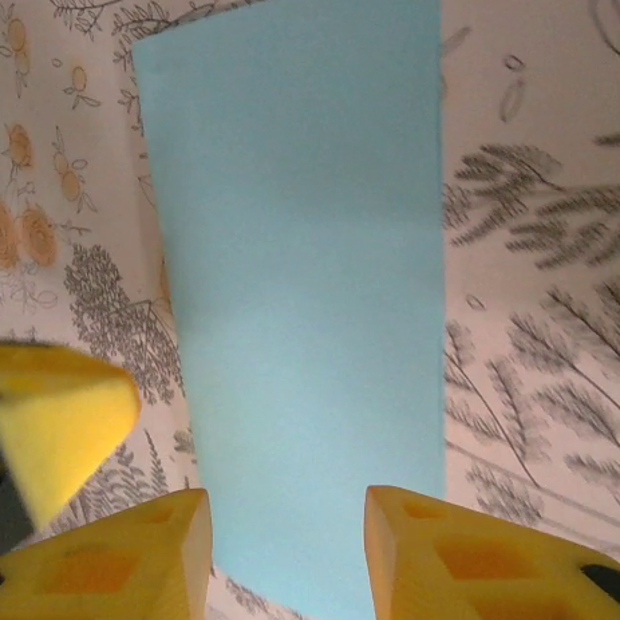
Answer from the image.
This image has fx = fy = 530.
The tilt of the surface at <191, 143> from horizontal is 0°.
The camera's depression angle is 50°.
